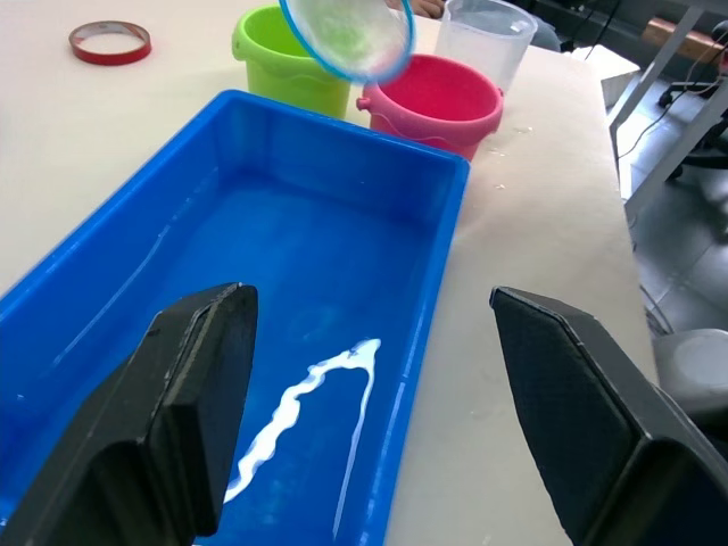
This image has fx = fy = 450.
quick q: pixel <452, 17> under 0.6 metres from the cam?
Yes.
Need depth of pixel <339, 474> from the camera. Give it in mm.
215 millimetres.
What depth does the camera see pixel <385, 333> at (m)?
0.275 metres.
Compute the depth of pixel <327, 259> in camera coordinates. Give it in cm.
31.0 centimetres.
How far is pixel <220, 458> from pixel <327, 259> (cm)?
24.4 centimetres.
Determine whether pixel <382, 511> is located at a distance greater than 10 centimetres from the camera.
Yes.
